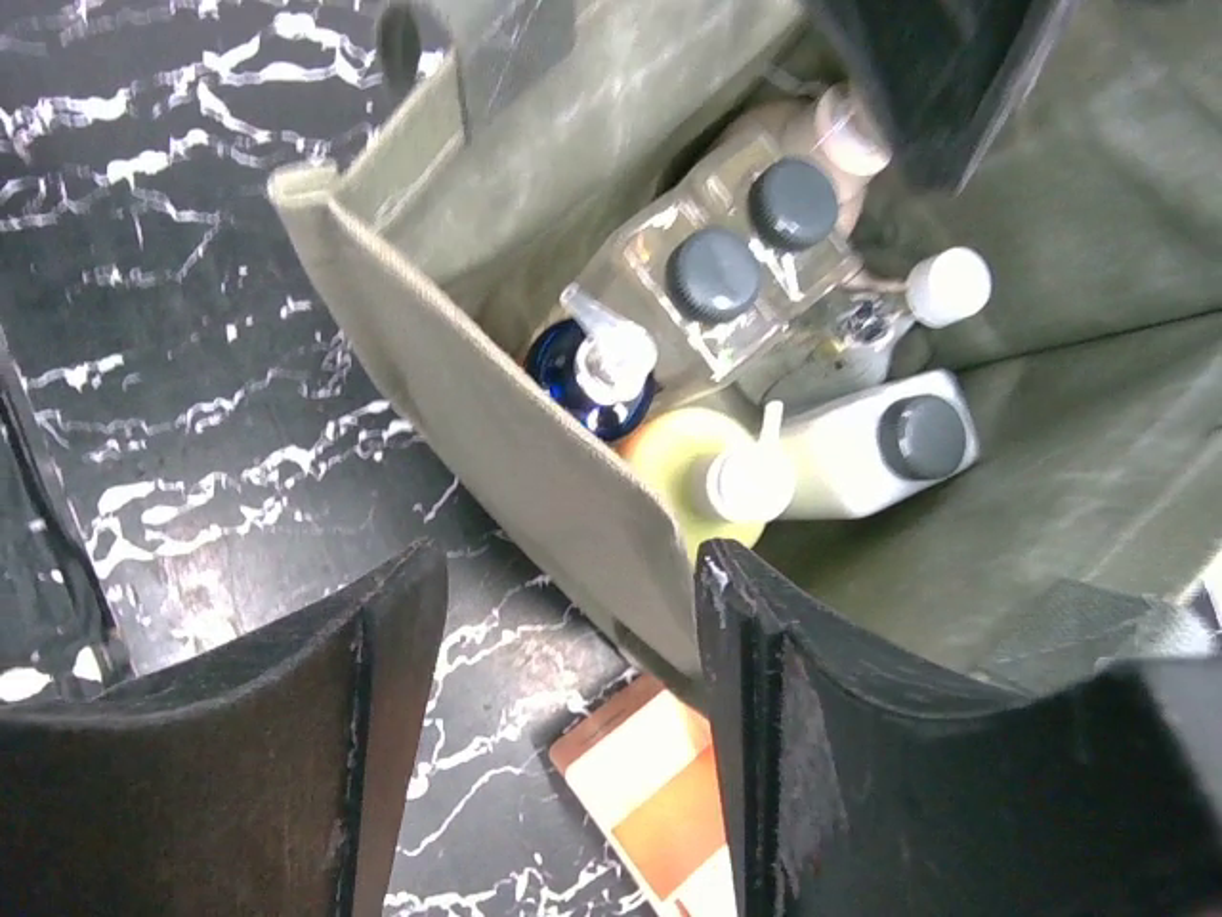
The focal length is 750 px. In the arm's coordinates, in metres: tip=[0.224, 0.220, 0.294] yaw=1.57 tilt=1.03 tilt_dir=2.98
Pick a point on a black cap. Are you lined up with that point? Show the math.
Black cap: at (791, 199)
Where the gripper would land if it went straight down: (446, 559)
Offset right in the picture ≈ 0.110 m
Offset up in the picture ≈ 0.137 m
Picture right, in the arm's axes = (cos(yaw), sin(yaw)) = (cos(1.57), sin(1.57)) = (0.001, 1.000)
Picture up, in the arm's axes = (-sin(yaw), cos(yaw)) = (-1.000, 0.001)
Move = offset right * picture right + offset up * picture up = 0.110 * (0.001, 1.000) + 0.137 * (-1.000, 0.001) = (-0.137, 0.110) m
New position = tip + move = (0.224, 0.220) + (-0.137, 0.110) = (0.087, 0.330) m
Distance to move = sqrt((-0.137)^2 + 0.110^2) = 0.176 m
Lined up (within 0.02 m)? 0.176 >= 0.02, so no
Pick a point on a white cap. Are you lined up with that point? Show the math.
White cap: at (951, 281)
Where the gripper would land if it went straight down: (446, 559)
Offset right in the picture ≈ 0.198 m
Offset up in the picture ≈ 0.120 m
Picture right, in the arm's axes = (cos(yaw), sin(yaw)) = (cos(1.57), sin(1.57)) = (0.001, 1.000)
Picture up, in the arm's axes = (-sin(yaw), cos(yaw)) = (-1.000, 0.001)
Move = offset right * picture right + offset up * picture up = 0.198 * (0.001, 1.000) + 0.120 * (-1.000, 0.001) = (-0.120, 0.198) m
New position = tip + move = (0.224, 0.220) + (-0.120, 0.198) = (0.104, 0.418) m
Distance to move = sqrt((-0.120)^2 + 0.198^2) = 0.232 m
Lined up (within 0.02 m)? 0.232 >= 0.02, so no
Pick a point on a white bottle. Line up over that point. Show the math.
White bottle: at (867, 449)
Where the gripper would land if it went straight down: (446, 559)
Offset right in the picture ≈ 0.155 m
Offset up in the picture ≈ 0.045 m
Picture right, in the arm's axes = (cos(yaw), sin(yaw)) = (cos(1.57), sin(1.57)) = (0.001, 1.000)
Picture up, in the arm's axes = (-sin(yaw), cos(yaw)) = (-1.000, 0.001)
Move = offset right * picture right + offset up * picture up = 0.155 * (0.001, 1.000) + 0.045 * (-1.000, 0.001) = (-0.045, 0.155) m
New position = tip + move = (0.224, 0.220) + (-0.045, 0.155) = (0.179, 0.375) m
Distance to move = sqrt((-0.045)^2 + 0.155^2) = 0.161 m
Lined up to begin with (within 0.02 m)? 0.161 >= 0.02, so no
